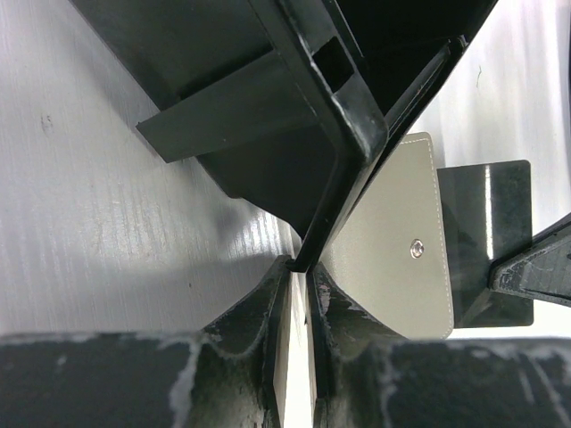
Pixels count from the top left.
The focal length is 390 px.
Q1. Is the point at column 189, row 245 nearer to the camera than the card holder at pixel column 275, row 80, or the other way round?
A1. card holder at pixel column 275, row 80

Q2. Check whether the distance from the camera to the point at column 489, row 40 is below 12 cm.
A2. No.

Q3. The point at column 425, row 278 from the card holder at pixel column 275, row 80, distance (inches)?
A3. 5.1

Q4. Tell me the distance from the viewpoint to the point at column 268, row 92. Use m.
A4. 0.074

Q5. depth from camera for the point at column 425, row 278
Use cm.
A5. 16.8

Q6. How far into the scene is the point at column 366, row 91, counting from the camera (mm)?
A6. 69

